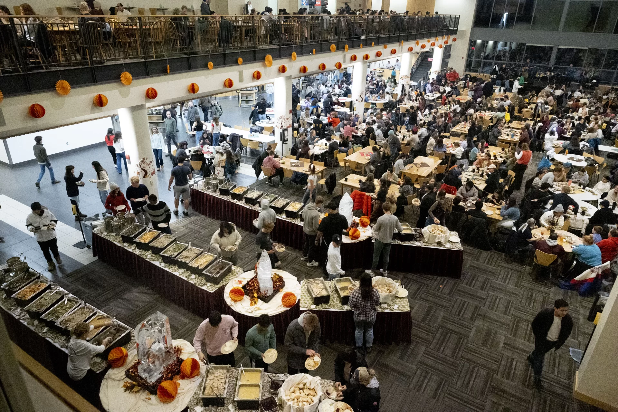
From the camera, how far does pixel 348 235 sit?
7047 millimetres

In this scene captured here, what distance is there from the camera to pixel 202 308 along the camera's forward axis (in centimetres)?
581

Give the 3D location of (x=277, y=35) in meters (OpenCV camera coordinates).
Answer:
(-0.84, -4.55, 10.60)

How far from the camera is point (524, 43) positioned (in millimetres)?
23578

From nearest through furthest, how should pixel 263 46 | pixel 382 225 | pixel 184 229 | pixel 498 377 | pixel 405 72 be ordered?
1. pixel 498 377
2. pixel 382 225
3. pixel 184 229
4. pixel 263 46
5. pixel 405 72

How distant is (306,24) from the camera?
11.4 metres

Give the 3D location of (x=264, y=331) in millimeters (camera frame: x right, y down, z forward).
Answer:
(-482, 1363, 4301)

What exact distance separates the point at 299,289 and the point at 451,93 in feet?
55.3

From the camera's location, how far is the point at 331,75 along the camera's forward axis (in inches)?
974

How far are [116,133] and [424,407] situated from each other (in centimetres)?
998

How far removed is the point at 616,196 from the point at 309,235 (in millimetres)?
6771

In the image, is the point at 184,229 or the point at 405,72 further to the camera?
the point at 405,72

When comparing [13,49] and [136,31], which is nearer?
[13,49]

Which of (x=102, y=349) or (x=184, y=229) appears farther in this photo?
(x=184, y=229)

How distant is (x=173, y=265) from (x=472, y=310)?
481cm

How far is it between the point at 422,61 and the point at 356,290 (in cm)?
2685

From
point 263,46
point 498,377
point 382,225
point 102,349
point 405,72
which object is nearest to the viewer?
point 102,349

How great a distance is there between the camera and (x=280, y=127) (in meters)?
12.7

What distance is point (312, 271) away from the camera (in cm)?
725

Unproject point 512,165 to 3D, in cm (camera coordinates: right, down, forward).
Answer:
(530, -106, 1031)

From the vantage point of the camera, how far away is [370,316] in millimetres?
5008

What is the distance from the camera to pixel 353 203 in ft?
25.6

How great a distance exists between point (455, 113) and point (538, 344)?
1218 cm
